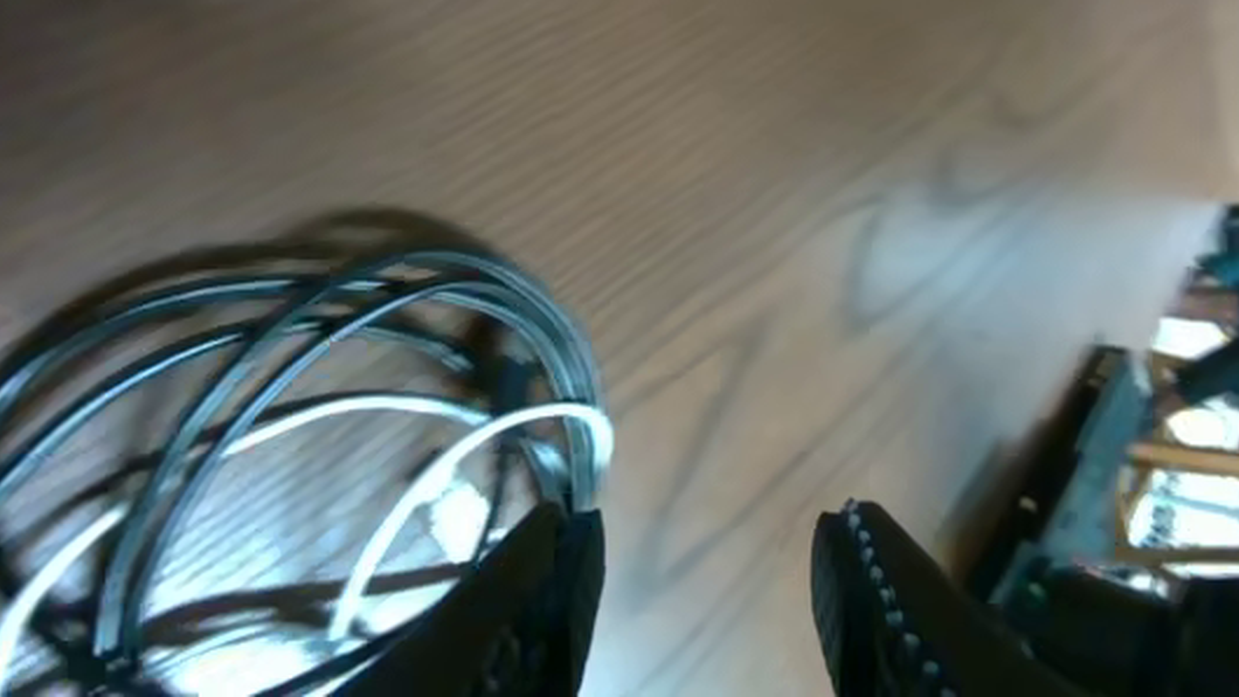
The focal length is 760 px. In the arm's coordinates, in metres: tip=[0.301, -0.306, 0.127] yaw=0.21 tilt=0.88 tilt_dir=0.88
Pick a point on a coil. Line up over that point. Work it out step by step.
Coil: pixel (260, 431)
Going straight down, the gripper lands at: (342, 420)
Offset right in the picture ≈ -0.020 m
Offset up in the picture ≈ -0.001 m
Picture right, in the arm's axes = (cos(yaw), sin(yaw)) = (cos(0.21), sin(0.21)) = (0.978, 0.208)
Picture up, in the arm's axes = (-sin(yaw), cos(yaw)) = (-0.208, 0.978)
Move = offset right × picture right + offset up × picture up = -0.020 × (0.978, 0.208) + (-0.001) × (-0.208, 0.978) = (-0.019, -0.005) m
Goal = tip + move = (0.301, -0.306) + (-0.019, -0.005) = (0.282, -0.311) m
Length of the move = √((-0.019)² + (-0.005)²) = 0.01965 m
Lined up already (within 0.02 m)? 0.01965 < 0.02, so yes
